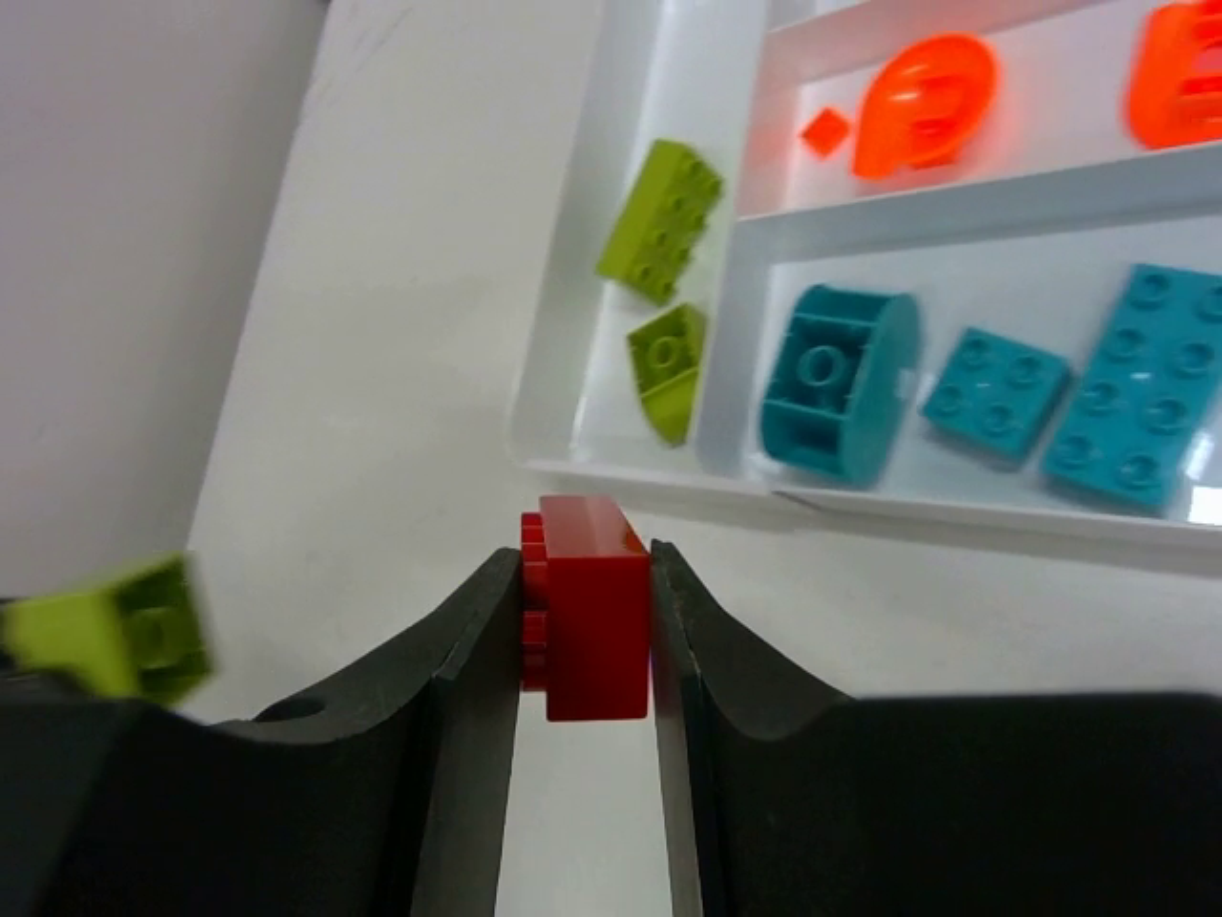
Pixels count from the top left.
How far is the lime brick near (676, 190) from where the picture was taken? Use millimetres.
318 mm
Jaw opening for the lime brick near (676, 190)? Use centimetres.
3.4 cm
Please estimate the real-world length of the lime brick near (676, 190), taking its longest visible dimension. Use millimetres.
60 mm
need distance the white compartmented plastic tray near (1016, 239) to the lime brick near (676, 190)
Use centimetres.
13.4 cm
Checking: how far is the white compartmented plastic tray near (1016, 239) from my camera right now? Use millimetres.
249 mm
